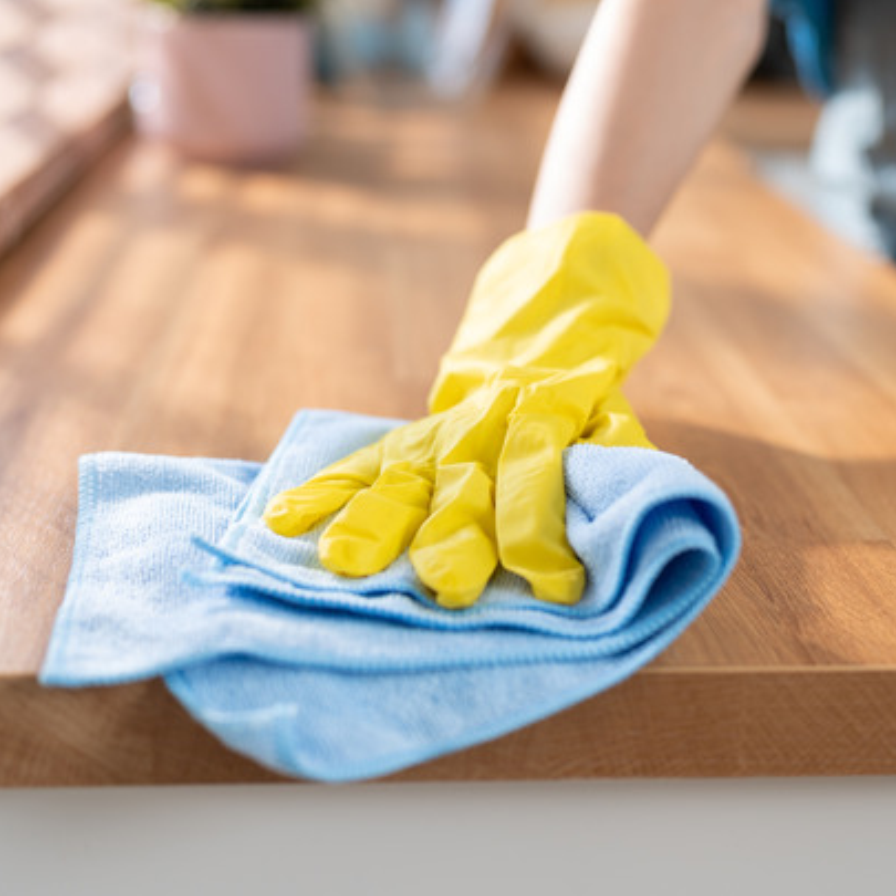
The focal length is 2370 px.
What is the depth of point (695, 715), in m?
0.945
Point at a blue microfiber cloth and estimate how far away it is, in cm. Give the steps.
Position in the image: (368, 631)
Opposite edges: (63, 611), (713, 591)
Apparent size = √((713 − 63)² + (611 − 591)²) = 650 px
Real size ≈ 25.9 cm
Depth = focal length × real size ÷ apparent size = 2370 × 25.9 ÷ 650 = 94.4 cm
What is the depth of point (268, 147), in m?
2.028
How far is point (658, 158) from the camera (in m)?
1.265
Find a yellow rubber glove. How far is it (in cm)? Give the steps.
Position in the image: (498, 421)
Opposite edges: (374, 571), (640, 240)
Apparent size = √((640 − 374)² + (571 − 240)²) = 425 px
Real size ≈ 19.3 cm
Depth = focal length × real size ÷ apparent size = 2370 × 19.3 ÷ 425 = 107.6 cm
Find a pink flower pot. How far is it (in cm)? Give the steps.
Position in the image: (226, 85)
Opposite edges: (140, 80), (310, 87)
Apparent size = √((310 − 140)² + (87 − 80)²) = 170 px
Real size ≈ 14.6 cm
Depth = focal length × real size ÷ apparent size = 2370 × 14.6 ÷ 170 = 203.5 cm
